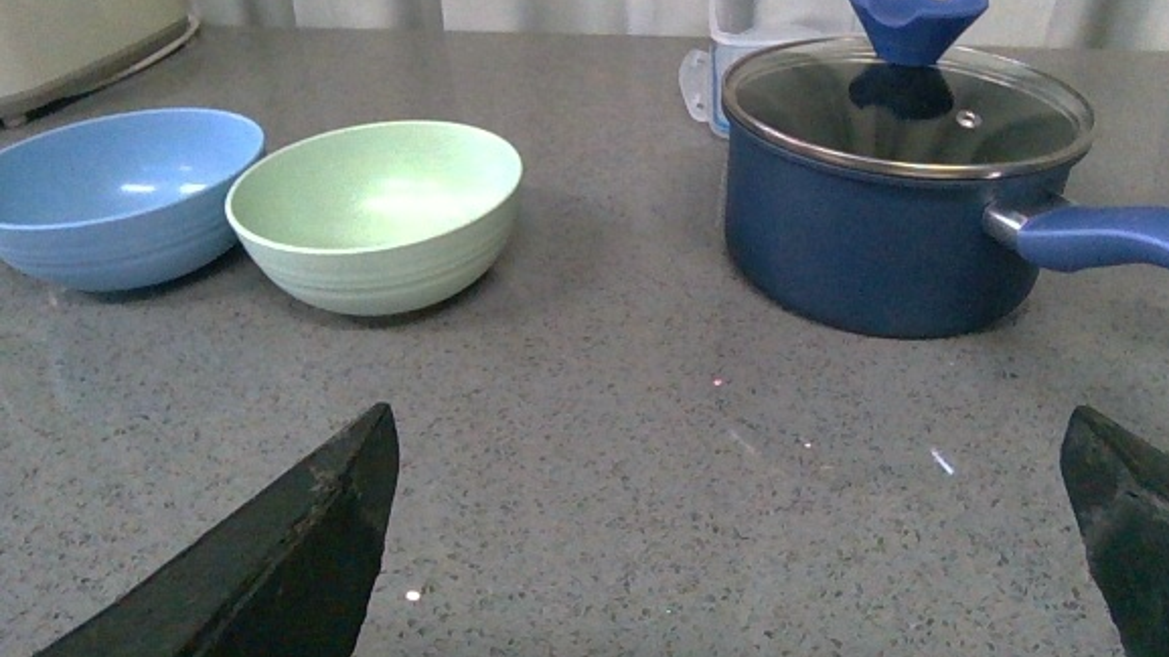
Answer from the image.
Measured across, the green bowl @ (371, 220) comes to one hundred twenty-eight millimetres.
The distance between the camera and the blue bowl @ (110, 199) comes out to four hundred fifty-four millimetres.
